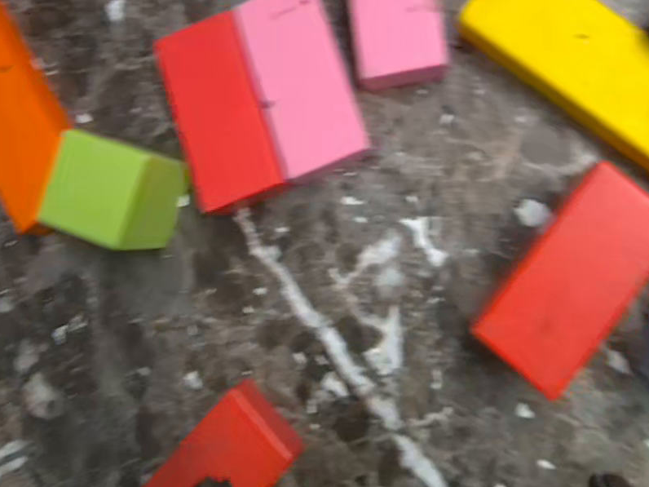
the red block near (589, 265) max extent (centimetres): 6
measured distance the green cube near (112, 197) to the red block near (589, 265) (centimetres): 15
